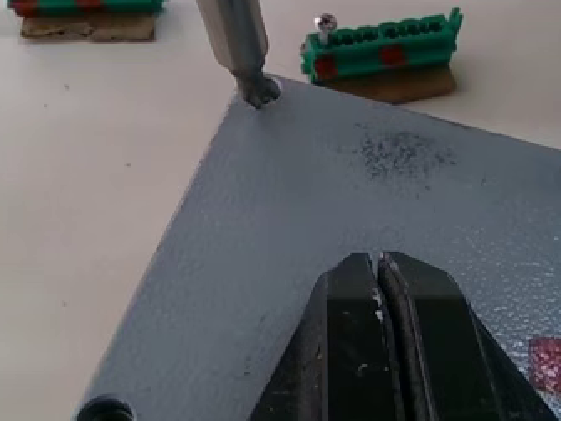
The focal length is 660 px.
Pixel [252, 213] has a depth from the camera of 11.1cm.
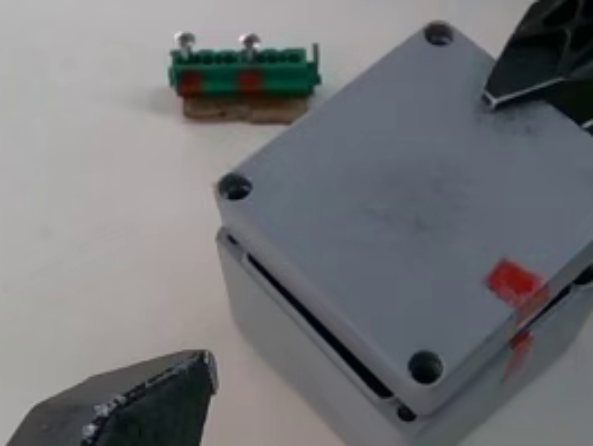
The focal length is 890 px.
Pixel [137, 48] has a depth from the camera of 32.9cm.
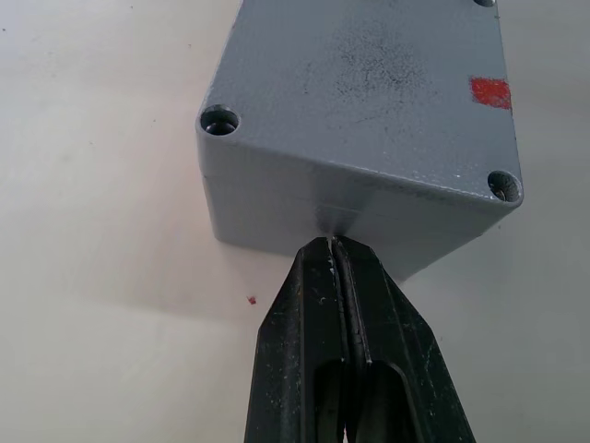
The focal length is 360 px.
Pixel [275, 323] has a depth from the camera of 6.6cm.
